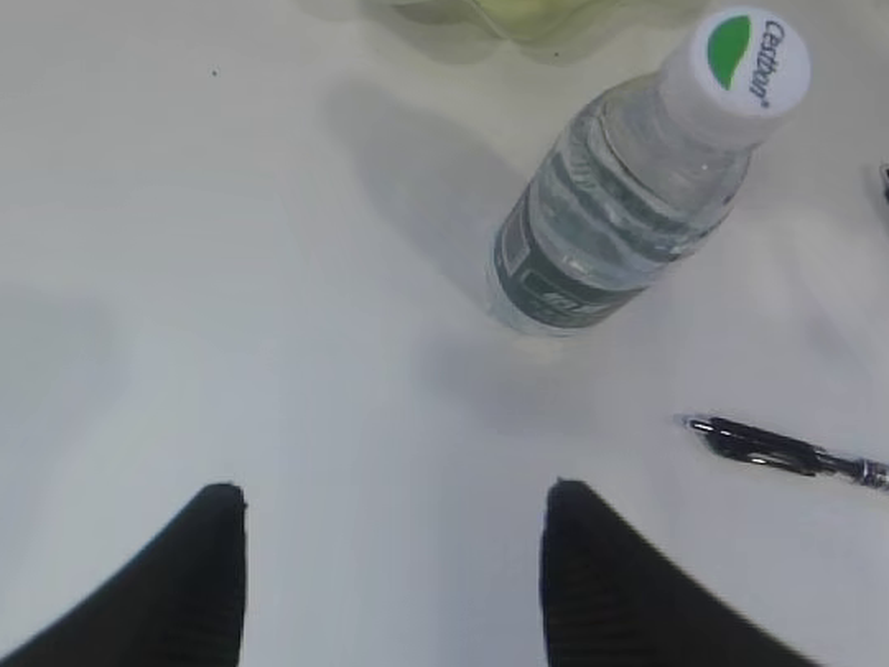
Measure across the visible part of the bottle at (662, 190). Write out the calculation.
True span ≈ 5.5 cm
Opposite edges: (581, 109), (708, 236)
Span in pixels = sqrt((708 - 581)^2 + (236 - 109)^2) = 180 px
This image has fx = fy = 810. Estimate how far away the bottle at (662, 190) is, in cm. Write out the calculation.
Depth = focal length * true span / span in pixels = 810 * 5.5 / 180 = 24.8 cm
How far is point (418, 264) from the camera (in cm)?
35.9
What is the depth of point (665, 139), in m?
0.217
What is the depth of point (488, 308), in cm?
35.7
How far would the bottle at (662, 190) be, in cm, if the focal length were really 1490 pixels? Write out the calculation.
Depth = focal length * true span / span in pixels = 1490 * 5.5 / 180 = 45.5 cm
